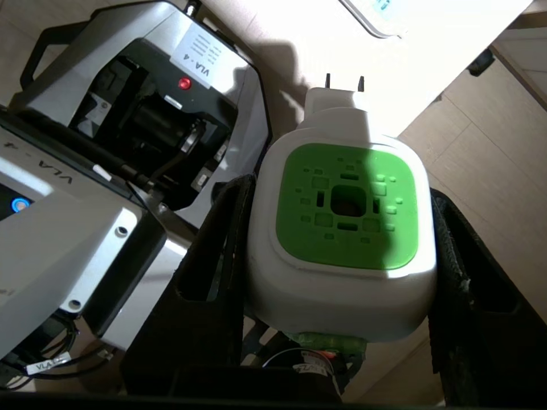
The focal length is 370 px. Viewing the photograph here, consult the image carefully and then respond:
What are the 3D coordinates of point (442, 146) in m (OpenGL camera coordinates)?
(0.545, 0.190, -1.152)

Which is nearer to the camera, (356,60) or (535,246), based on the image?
(356,60)

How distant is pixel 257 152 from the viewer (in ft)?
3.34

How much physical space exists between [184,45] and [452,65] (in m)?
0.76

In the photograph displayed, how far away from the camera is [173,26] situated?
925mm

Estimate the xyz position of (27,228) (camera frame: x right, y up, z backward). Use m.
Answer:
(-0.169, -0.016, -0.266)

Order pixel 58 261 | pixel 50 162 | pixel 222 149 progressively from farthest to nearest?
1. pixel 222 149
2. pixel 50 162
3. pixel 58 261

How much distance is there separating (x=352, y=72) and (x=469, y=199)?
1.06 metres

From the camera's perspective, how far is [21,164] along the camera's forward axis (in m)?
0.33

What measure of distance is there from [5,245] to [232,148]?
2.647 feet

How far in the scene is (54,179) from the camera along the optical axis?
34.0cm

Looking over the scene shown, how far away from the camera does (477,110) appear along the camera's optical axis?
3.611 feet

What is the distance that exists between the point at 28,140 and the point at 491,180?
1.26m

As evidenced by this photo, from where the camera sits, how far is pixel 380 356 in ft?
4.88

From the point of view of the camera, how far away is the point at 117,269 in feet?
1.29

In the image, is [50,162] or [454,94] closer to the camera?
[50,162]

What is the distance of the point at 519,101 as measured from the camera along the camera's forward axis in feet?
3.54
